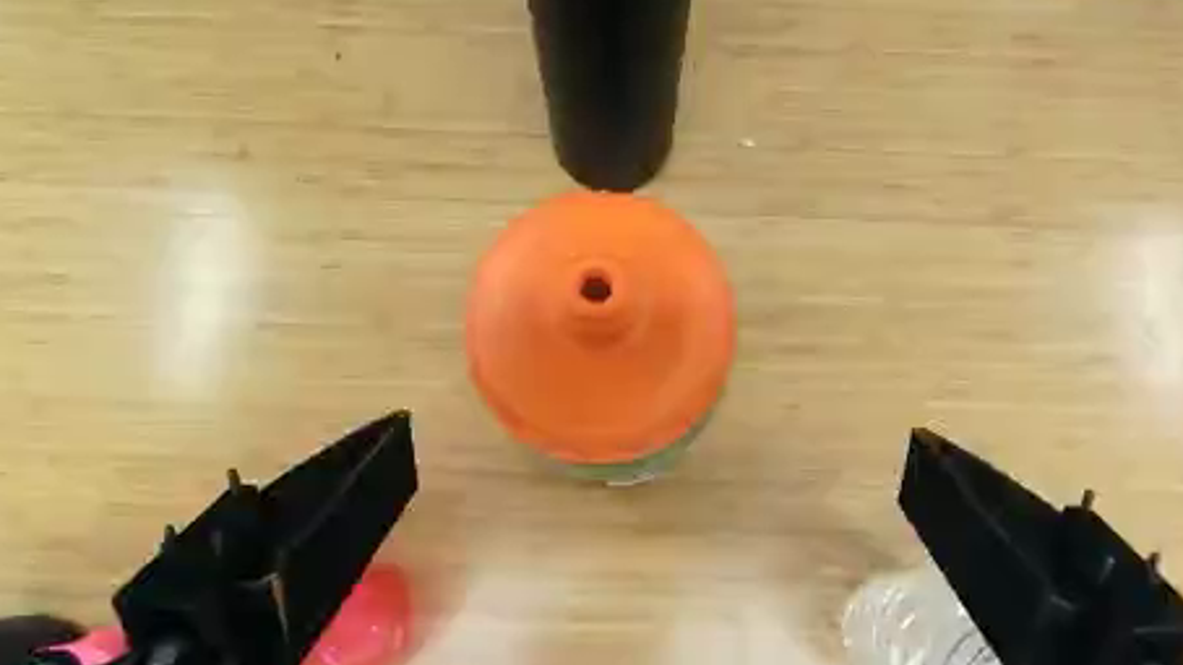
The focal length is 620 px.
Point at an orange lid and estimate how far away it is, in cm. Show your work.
Pixel: (600, 298)
Edge pixels: (600, 194), (600, 462)
Apparent size = 462 − 194 = 268 px
True size ≈ 6.6 cm
Distance from the camera = focal length × true size ÷ apparent size = 620 × 6.6 ÷ 268 = 15.3 cm
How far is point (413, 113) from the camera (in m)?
0.398
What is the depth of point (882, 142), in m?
0.400
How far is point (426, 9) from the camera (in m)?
0.423
